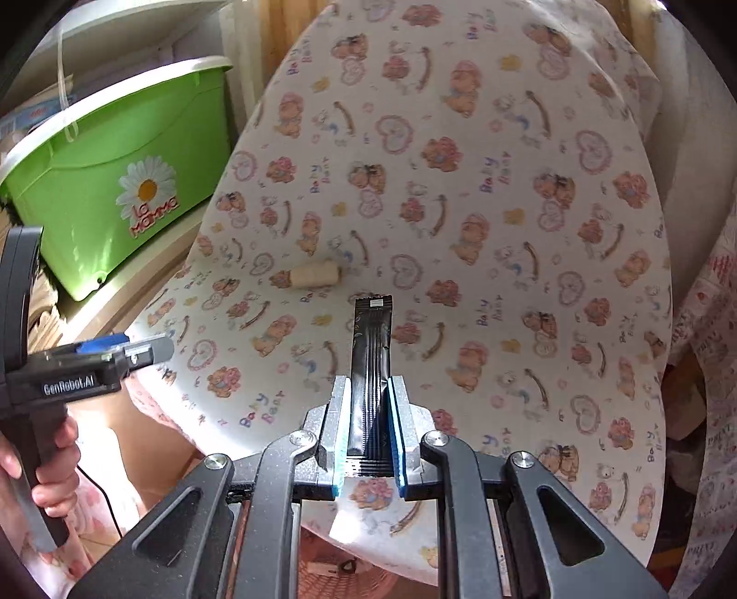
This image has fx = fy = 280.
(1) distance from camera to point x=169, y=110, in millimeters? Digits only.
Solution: 270
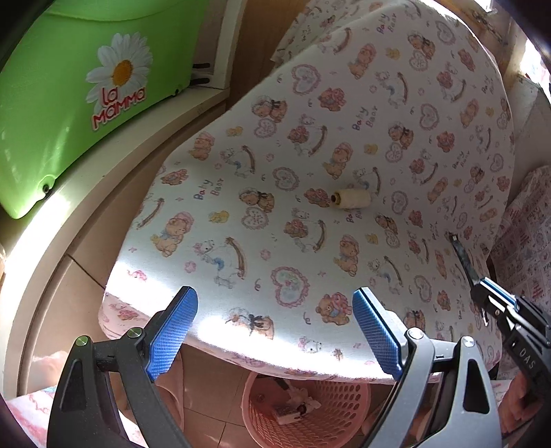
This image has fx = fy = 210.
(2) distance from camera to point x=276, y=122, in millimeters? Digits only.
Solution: 214
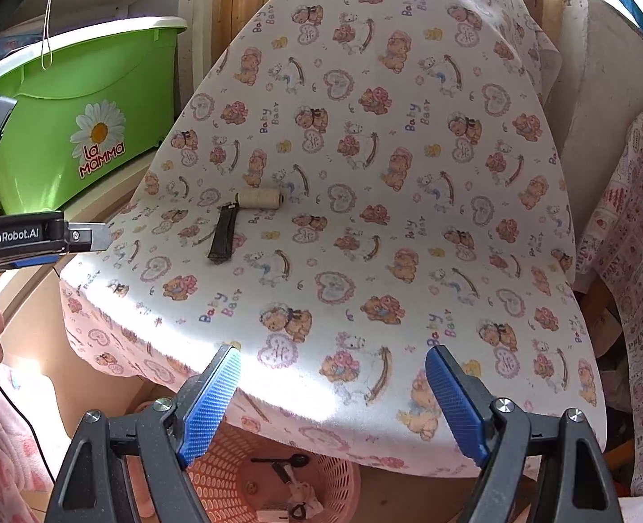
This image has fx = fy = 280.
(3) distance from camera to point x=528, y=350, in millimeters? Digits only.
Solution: 170
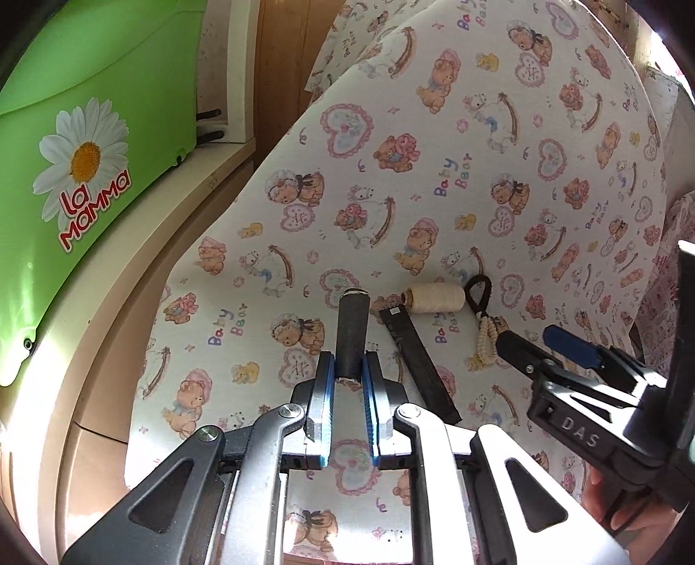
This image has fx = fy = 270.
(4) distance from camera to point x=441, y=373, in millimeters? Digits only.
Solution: 180
